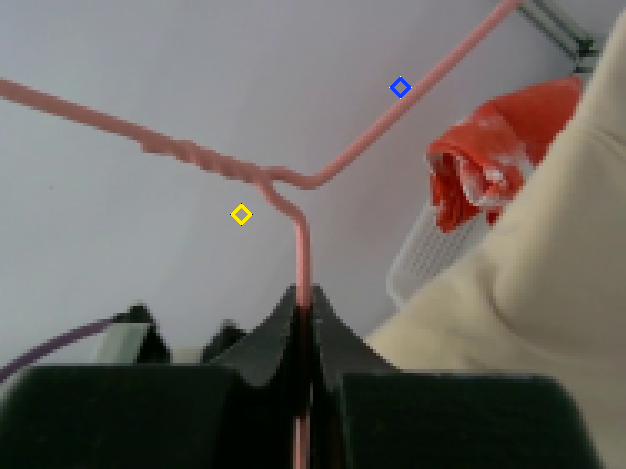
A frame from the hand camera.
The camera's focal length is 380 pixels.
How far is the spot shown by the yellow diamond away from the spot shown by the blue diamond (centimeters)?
32.8 cm
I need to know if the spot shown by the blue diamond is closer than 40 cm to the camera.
nope
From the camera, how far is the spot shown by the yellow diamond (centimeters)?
62.3 cm
